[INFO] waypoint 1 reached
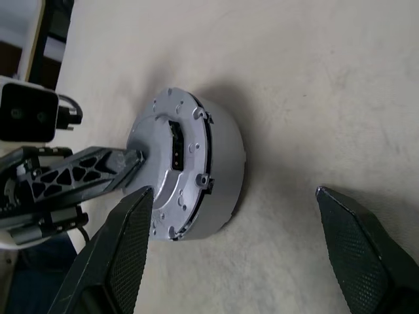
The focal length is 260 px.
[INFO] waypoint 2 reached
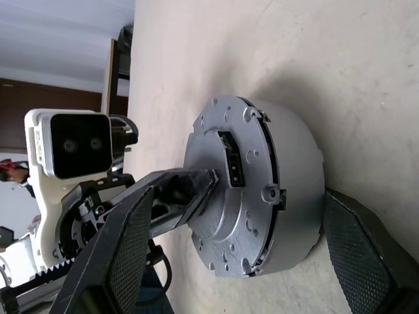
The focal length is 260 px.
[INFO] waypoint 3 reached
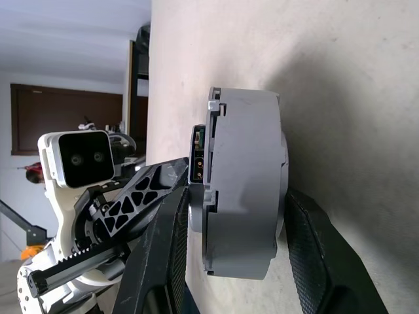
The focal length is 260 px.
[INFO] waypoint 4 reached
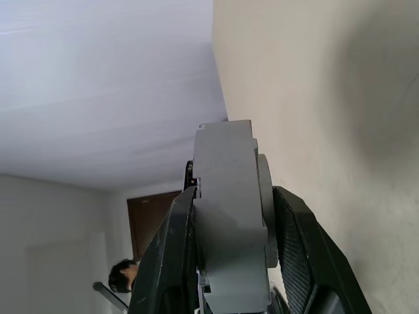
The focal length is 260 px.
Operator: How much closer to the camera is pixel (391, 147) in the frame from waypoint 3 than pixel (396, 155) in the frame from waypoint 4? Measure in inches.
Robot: 2.3
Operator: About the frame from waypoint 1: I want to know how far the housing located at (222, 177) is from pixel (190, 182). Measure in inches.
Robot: 0.6
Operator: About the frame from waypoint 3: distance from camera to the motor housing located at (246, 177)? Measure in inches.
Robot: 3.2
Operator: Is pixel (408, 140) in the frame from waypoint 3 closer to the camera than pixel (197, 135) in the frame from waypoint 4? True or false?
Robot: True.
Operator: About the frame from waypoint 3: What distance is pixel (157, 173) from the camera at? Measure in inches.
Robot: 5.6
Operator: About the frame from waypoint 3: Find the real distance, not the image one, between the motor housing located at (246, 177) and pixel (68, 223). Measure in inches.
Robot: 5.6
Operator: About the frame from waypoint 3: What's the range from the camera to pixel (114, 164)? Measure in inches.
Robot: 8.0
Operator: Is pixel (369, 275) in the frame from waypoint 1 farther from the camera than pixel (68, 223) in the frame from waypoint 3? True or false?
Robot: False.
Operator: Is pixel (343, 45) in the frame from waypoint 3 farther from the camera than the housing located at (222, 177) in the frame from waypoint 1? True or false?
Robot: False.
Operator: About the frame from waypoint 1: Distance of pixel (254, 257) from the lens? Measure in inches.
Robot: 4.9
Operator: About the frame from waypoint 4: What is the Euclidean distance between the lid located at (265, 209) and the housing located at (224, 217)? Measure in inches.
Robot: 0.6
